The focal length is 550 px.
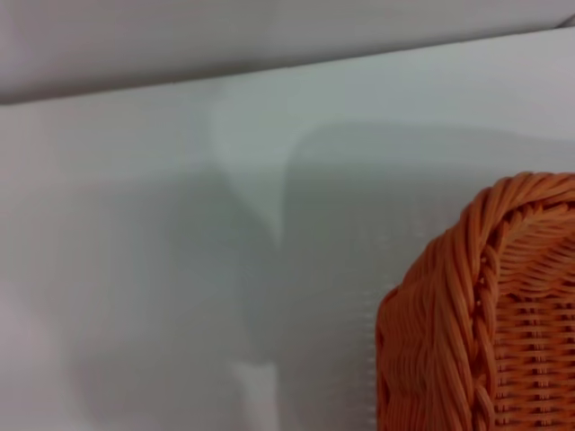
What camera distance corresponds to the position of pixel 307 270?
31.2 cm

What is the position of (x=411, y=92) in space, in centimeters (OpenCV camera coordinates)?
(7.9, -7.6, 33.2)

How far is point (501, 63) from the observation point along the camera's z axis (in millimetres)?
347

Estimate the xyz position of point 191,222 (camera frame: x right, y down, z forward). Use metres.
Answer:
(-0.051, 0.002, 0.309)

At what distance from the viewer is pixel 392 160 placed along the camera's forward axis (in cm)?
32.8

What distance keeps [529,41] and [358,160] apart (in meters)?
0.14

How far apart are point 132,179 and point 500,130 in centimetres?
22.4

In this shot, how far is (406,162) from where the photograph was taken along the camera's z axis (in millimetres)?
330

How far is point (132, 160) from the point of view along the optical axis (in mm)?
312

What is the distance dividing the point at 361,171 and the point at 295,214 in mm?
48

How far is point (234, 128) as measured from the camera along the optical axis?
31.5 cm

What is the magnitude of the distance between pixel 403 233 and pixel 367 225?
2.2 cm

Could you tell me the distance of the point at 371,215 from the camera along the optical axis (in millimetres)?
323

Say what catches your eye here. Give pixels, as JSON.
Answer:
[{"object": "basket", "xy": [485, 314]}]

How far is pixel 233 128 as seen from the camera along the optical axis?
31.5 centimetres
